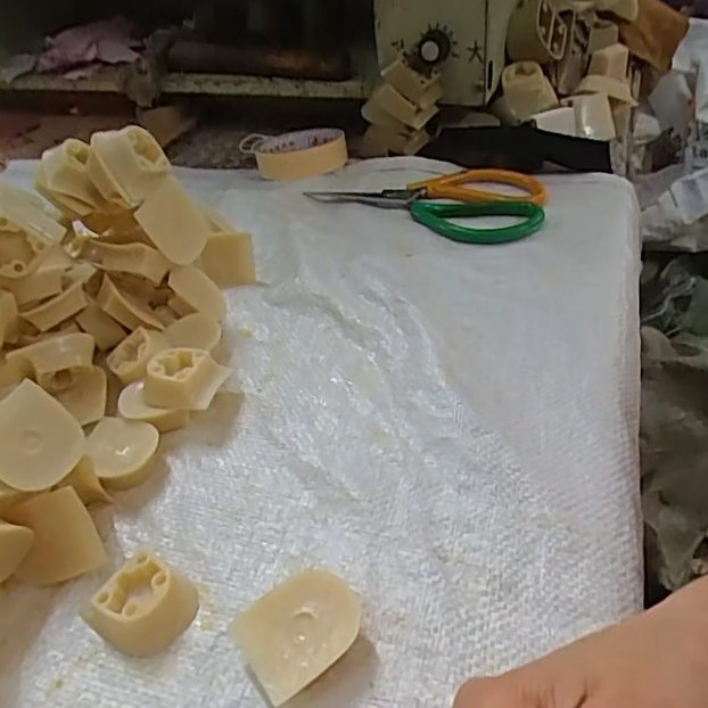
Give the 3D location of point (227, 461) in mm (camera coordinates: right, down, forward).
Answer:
(-67, 57, 337)

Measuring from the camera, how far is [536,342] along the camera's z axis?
15.25 inches

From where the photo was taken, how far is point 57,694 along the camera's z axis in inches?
10.02

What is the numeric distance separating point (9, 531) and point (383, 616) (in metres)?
0.163

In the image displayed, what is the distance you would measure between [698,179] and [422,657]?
108.0 centimetres

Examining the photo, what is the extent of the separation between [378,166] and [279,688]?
437 millimetres

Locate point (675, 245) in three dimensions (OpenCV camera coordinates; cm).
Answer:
(58.7, -19.8, 116.2)

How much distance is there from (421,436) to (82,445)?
0.167m

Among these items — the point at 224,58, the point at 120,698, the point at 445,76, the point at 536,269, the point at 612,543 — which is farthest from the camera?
the point at 224,58

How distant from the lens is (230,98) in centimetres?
67.7

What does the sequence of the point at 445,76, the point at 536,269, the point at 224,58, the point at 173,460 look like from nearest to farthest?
the point at 173,460, the point at 536,269, the point at 445,76, the point at 224,58

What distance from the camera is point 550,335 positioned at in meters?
0.391

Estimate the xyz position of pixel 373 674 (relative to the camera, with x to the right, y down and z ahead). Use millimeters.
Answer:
(8, 125, 248)

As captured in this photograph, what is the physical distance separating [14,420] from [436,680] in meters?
0.212

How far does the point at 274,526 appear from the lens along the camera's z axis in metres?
0.305

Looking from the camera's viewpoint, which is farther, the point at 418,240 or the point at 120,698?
the point at 418,240

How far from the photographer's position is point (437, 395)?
345mm

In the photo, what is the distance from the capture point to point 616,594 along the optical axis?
26.8cm

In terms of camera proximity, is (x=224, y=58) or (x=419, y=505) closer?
(x=419, y=505)

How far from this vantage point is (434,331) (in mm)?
385

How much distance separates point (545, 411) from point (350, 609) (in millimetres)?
155

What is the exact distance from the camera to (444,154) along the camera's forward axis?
553mm
